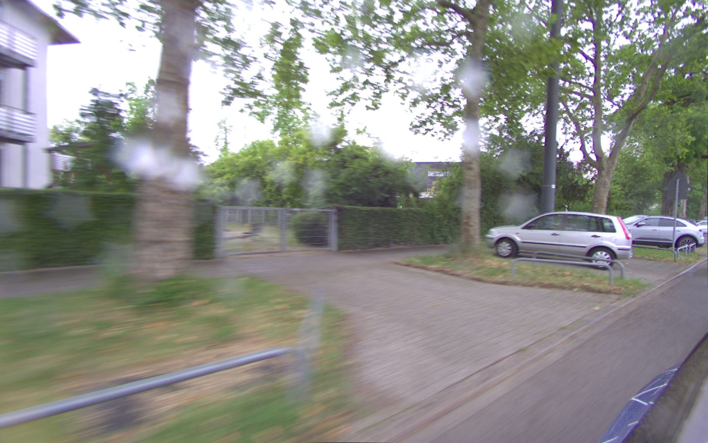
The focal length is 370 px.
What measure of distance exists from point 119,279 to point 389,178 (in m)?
12.1

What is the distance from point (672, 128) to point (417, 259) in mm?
18231

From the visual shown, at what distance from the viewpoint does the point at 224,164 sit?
2580 cm

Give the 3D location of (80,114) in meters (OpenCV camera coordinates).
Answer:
(-6.60, -2.44, 9.00)

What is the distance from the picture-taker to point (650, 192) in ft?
118

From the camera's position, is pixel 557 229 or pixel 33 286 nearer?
pixel 33 286

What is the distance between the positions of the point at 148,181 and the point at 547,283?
24.1ft

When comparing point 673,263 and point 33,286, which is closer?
point 33,286

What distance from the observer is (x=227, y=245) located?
10964 millimetres

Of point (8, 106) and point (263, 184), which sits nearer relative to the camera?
point (8, 106)

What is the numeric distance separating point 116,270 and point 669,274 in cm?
1247

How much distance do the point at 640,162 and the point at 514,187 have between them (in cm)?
2702

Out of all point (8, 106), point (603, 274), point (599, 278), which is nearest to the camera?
point (599, 278)

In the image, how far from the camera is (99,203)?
739 centimetres

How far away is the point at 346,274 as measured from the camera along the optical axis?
767 cm

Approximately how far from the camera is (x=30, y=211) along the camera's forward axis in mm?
6717

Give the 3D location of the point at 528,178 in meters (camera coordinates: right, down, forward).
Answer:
(9.25, -1.92, 18.92)

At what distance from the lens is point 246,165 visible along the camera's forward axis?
83.2 ft

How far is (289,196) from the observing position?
21373mm

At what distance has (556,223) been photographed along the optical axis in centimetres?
1079

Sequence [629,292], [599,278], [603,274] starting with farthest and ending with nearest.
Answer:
[603,274]
[599,278]
[629,292]

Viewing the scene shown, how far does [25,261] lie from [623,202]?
140 ft

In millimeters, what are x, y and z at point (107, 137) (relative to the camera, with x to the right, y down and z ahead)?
(-5403, -1711, 8188)
